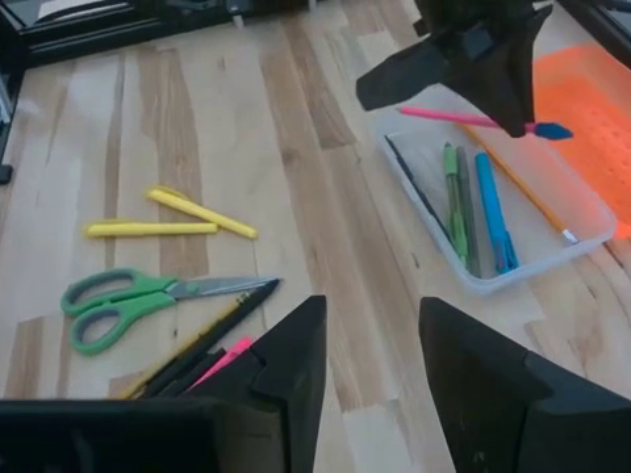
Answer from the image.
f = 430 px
lateral delta fingertips to the supply box at (589, 239)
(Unit: inches) A rough figure will do. right: 7
How far forward until the jaws are level with the supply box at (589, 239)? (Unit: inches) A rough figure will do. Number only. 9
